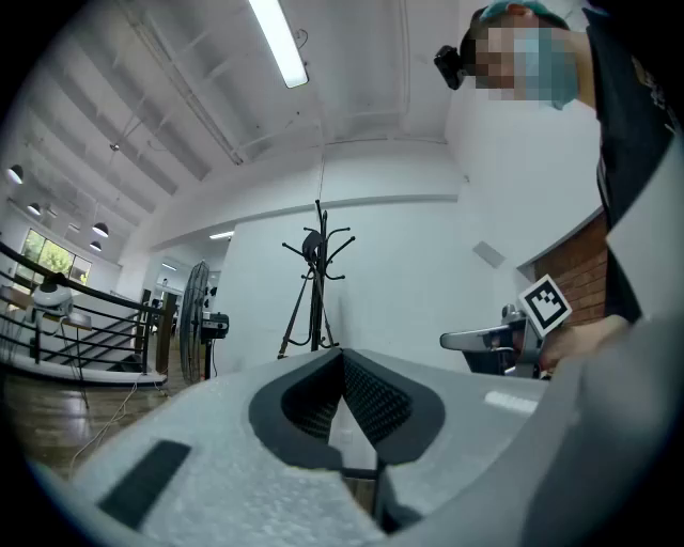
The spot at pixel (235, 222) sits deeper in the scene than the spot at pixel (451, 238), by 0.54 m.
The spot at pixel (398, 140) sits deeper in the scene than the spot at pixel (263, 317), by 0.42 m.
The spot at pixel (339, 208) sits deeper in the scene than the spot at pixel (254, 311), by 0.21 m.
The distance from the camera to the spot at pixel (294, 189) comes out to 1.56 m.
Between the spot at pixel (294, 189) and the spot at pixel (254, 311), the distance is 1.26 m.
